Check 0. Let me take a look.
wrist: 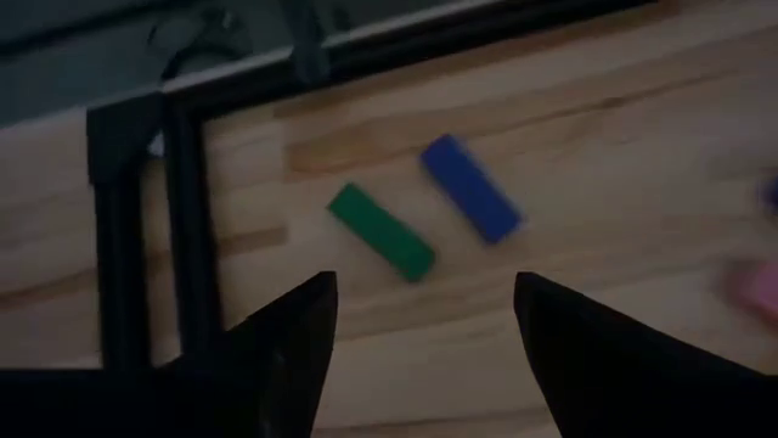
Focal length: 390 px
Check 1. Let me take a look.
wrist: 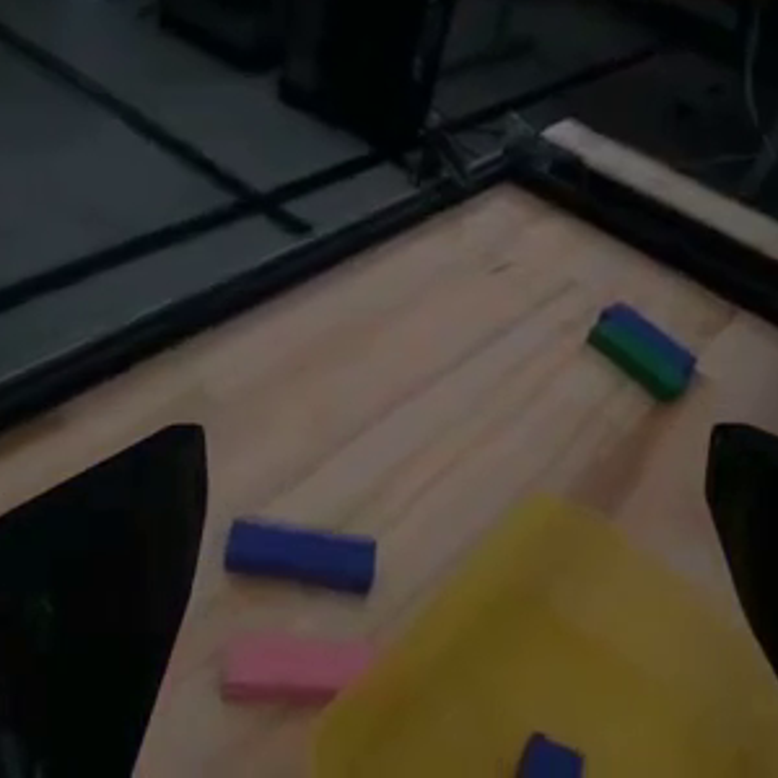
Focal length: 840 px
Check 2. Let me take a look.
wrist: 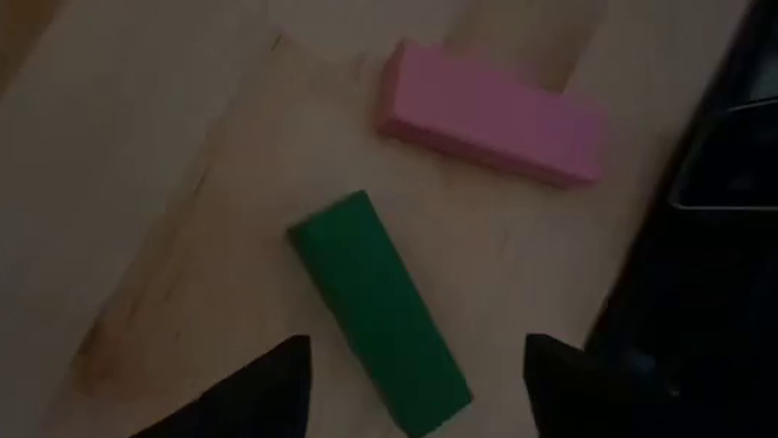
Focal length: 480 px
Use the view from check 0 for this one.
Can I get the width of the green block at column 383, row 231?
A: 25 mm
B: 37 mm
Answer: A
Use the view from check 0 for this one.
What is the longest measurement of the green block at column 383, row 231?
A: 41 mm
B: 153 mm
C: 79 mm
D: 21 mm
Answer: C
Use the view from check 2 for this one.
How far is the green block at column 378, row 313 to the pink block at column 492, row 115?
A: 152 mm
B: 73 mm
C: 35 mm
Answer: B
